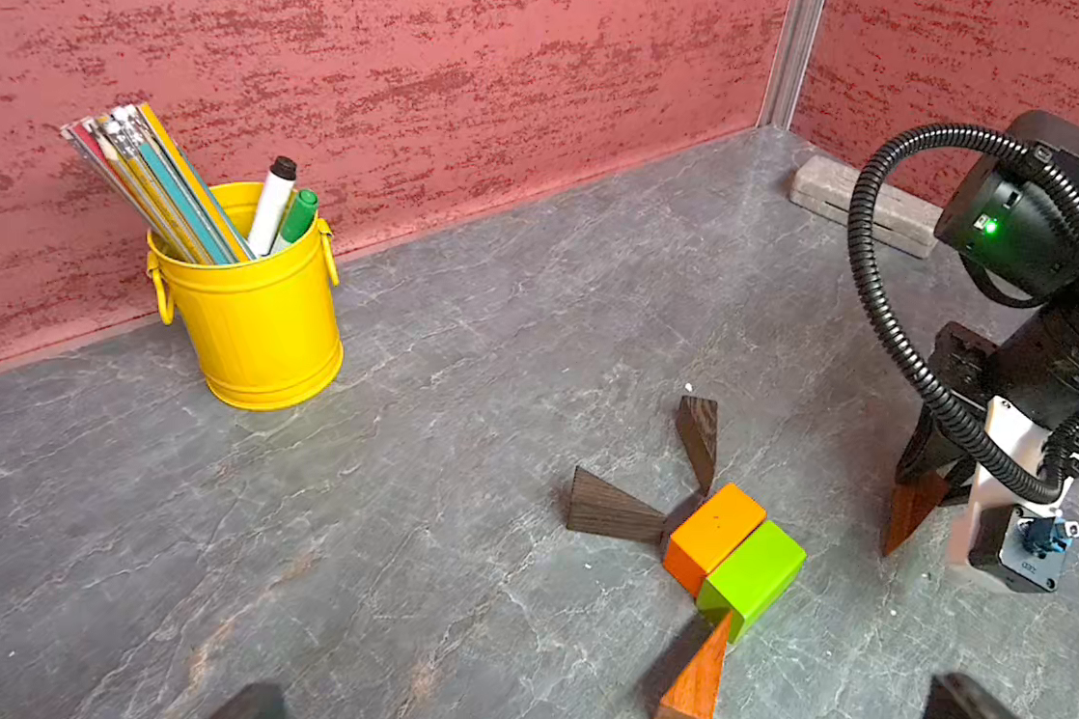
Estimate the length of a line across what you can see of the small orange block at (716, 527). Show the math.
Real size ≈ 6.5 cm
Edges: (673, 576), (746, 495)
Size in the image = √((746 - 673)² + (576 - 495)²) = 109 px
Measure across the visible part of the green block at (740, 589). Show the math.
Real size ≈ 6.5 cm
Edges: (711, 619), (791, 539)
Size in the image = √((791 - 711)² + (619 - 539)²) = 113 px
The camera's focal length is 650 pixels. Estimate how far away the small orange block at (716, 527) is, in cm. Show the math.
Depth = focal length · real size / size in the image = 650 · 6.5 / 109 = 38.8 cm
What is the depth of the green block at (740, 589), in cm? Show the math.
Depth = focal length · real size / size in the image = 650 · 6.5 / 113 = 37.4 cm
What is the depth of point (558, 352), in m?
0.528
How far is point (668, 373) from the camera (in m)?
0.526
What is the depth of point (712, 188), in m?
0.752
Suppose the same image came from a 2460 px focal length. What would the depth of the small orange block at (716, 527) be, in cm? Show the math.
Depth = focal length · real size / size in the image = 2460 · 6.5 / 109 = 146.7 cm
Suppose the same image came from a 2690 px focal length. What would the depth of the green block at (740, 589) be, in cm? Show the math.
Depth = focal length · real size / size in the image = 2690 · 6.5 / 113 = 154.7 cm
